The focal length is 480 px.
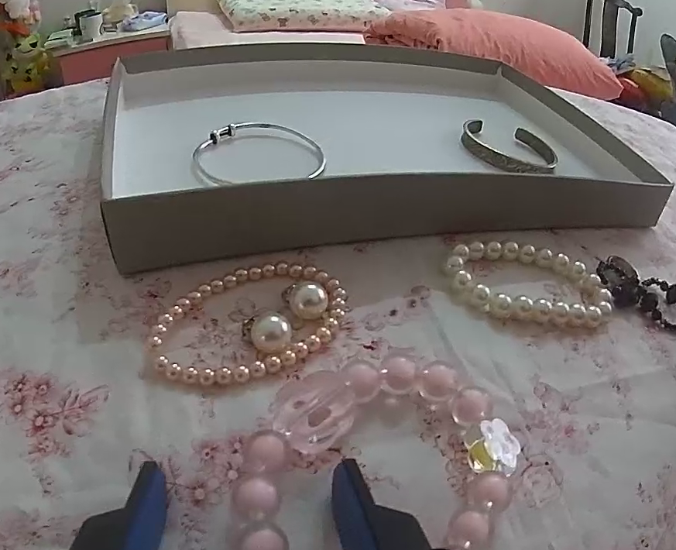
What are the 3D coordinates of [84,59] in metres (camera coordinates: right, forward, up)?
(-0.961, 1.599, 0.930)

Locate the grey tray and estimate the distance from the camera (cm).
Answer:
(377,215), 19.8 cm

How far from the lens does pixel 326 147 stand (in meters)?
0.273

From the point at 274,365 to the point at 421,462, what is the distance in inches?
2.21

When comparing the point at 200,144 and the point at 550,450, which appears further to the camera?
the point at 200,144

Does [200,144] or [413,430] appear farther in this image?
[200,144]

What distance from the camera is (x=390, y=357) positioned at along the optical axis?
16.1 centimetres

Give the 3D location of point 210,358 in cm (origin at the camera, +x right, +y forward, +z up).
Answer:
(-4.2, 15.1, -2.7)

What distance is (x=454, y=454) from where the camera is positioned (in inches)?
5.38

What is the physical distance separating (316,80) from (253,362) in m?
0.272

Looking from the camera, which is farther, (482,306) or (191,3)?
(191,3)

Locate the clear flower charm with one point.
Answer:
[493,448]

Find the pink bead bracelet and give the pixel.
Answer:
(377, 467)

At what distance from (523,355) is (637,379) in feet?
0.199

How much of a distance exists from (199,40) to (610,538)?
70.41 inches

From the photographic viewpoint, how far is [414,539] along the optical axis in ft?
0.268

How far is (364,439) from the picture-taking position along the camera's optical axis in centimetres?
13.7

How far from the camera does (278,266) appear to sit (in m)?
0.185

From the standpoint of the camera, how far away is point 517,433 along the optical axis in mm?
145

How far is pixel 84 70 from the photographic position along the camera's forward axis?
1628 millimetres
